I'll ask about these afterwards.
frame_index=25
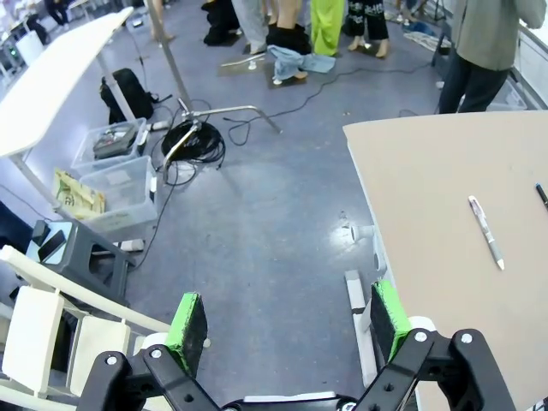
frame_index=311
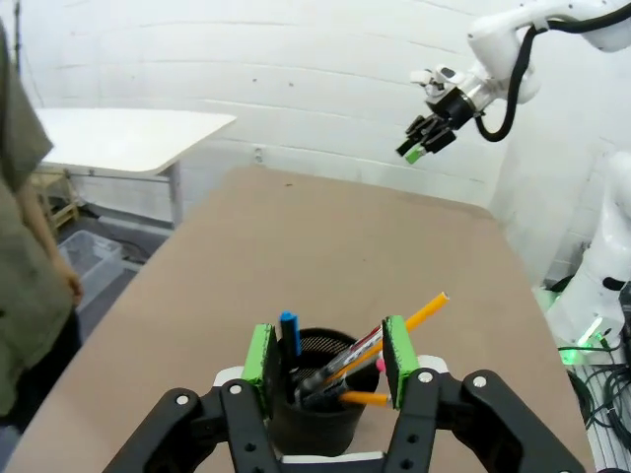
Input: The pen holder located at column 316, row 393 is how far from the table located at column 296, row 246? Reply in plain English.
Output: Just about 1.0 feet.
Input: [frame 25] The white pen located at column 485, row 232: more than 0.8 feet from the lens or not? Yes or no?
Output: yes
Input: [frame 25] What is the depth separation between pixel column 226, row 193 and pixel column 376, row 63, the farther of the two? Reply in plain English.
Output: Pixel column 376, row 63 is 1.8 feet farther back.
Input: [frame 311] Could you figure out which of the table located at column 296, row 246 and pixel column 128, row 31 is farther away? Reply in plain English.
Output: My answer is pixel column 128, row 31.
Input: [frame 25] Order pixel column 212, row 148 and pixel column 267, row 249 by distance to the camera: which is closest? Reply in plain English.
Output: Closer: pixel column 267, row 249
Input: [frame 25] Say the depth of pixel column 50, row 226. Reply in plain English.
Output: Somewhere near 3.7 feet.
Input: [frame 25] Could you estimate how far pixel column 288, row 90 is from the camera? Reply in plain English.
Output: Approximately 7.0 feet.
